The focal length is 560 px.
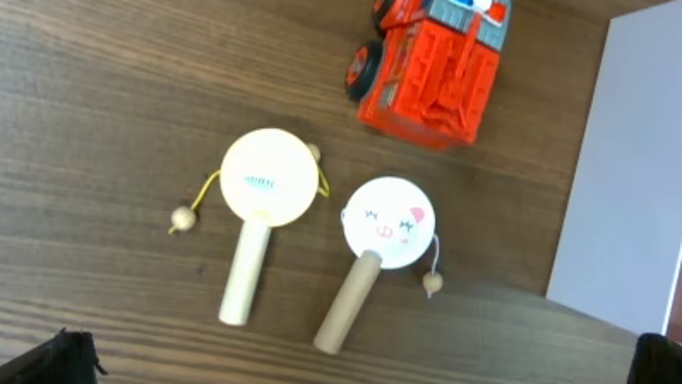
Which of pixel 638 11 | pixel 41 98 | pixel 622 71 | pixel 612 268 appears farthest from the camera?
pixel 638 11

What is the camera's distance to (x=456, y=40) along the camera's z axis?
25.2 cm

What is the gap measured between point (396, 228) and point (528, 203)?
101 millimetres

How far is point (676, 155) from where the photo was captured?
283 millimetres

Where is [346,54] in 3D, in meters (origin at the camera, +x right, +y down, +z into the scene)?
(0.004, -0.078, 0.309)

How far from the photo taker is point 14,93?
0.265m

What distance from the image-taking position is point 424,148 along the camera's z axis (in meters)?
0.326

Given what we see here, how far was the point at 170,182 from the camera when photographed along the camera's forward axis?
0.288m

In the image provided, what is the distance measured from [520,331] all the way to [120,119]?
0.872ft

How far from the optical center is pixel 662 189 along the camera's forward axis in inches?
11.20

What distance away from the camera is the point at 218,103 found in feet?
0.957

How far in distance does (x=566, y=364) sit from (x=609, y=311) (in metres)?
0.083

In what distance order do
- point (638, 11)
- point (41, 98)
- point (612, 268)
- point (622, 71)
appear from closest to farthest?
point (41, 98), point (612, 268), point (622, 71), point (638, 11)

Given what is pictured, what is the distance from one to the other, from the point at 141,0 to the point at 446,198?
0.199 m

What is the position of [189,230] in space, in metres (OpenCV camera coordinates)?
(-0.078, 0.020, 0.292)

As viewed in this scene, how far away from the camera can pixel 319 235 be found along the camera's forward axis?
0.312m

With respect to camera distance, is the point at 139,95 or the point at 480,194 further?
the point at 480,194

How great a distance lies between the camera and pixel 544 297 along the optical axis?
13.99 inches

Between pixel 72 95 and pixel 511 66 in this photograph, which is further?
pixel 511 66

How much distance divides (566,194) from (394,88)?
0.168 m

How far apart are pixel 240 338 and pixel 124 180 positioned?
0.102 metres

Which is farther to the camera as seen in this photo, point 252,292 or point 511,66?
point 511,66

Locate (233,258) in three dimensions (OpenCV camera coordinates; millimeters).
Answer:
(-56, 35, 299)
